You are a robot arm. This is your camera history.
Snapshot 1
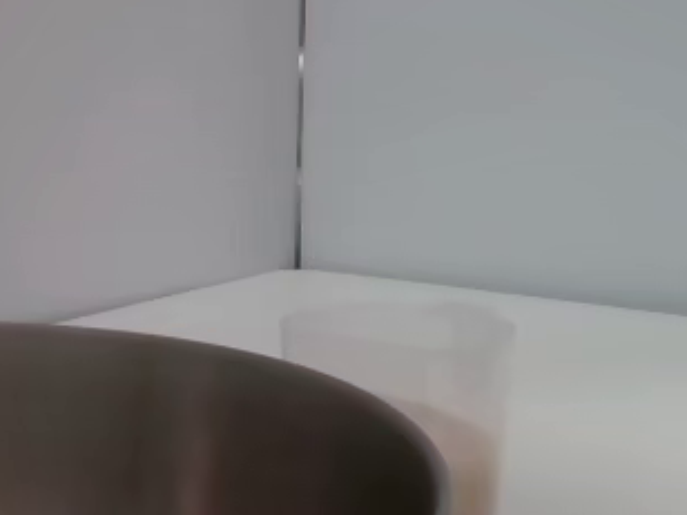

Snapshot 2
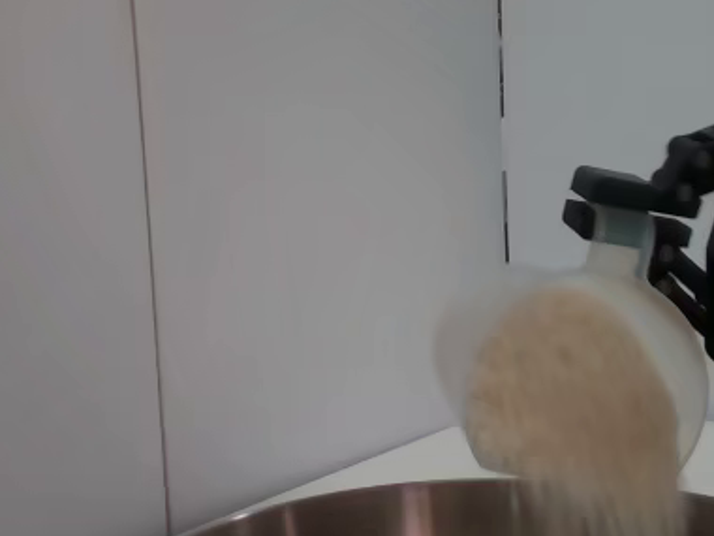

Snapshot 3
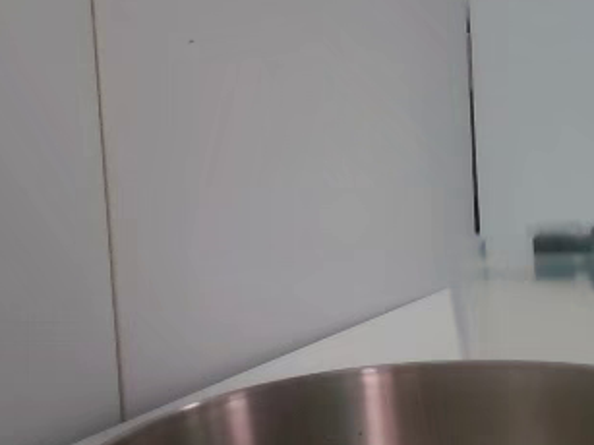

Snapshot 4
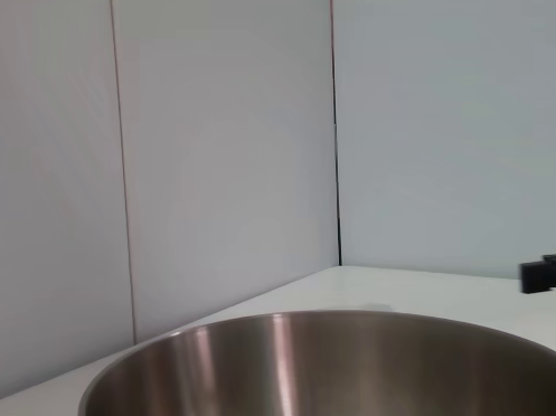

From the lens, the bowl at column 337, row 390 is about 40.0 cm away.
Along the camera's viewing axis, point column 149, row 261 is 67.1 cm out.
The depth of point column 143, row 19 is 65.5 cm.
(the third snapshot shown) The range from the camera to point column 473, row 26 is 93.0 cm.
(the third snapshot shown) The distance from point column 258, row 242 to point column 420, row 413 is 35.3 cm.
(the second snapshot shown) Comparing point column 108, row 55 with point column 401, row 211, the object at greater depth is point column 401, row 211.
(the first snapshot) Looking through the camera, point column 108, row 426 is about 36.8 cm away.
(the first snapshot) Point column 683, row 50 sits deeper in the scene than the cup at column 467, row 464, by 38.2 cm.
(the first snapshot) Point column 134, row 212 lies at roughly 80.1 cm from the camera.
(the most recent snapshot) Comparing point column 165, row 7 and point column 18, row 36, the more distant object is point column 165, row 7.
